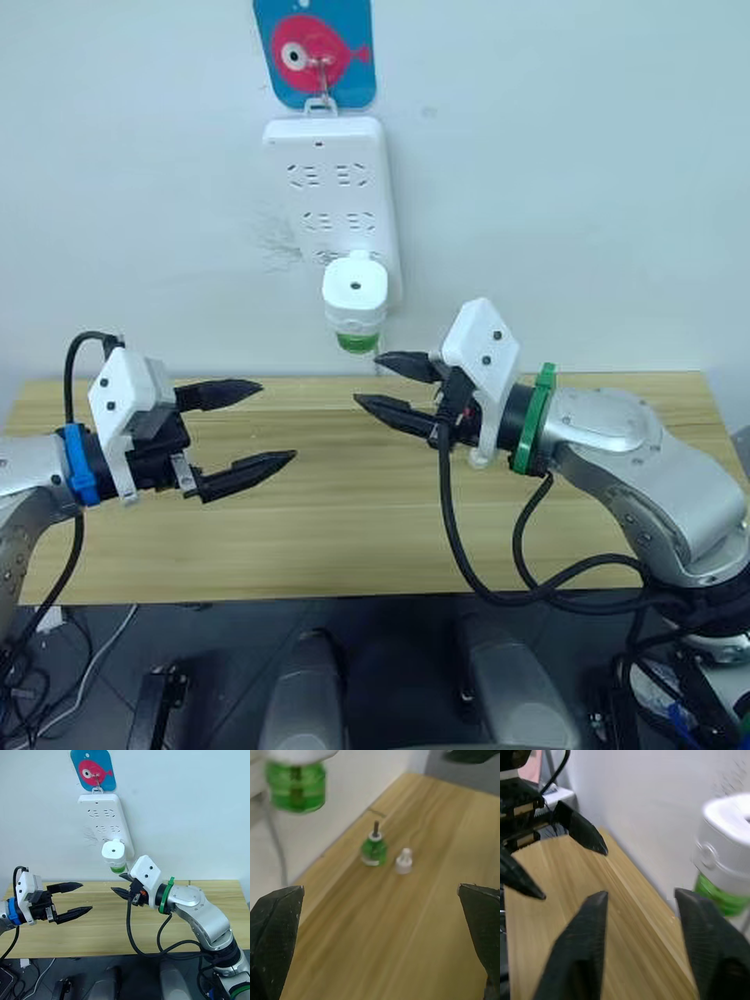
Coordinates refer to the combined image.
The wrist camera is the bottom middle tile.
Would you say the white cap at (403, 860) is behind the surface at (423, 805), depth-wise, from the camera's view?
No
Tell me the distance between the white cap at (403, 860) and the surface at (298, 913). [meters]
0.292m
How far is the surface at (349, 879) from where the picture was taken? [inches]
14.2in
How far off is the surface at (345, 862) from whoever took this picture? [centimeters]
38.4cm
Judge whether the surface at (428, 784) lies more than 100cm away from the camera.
No
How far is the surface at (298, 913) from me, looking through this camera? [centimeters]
9.1cm
